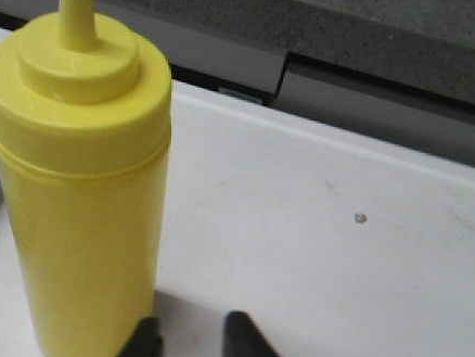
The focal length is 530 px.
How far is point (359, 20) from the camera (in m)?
0.36
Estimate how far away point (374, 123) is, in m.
0.43
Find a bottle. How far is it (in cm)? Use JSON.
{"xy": [78, 87], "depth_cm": 15.7}
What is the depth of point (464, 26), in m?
0.37
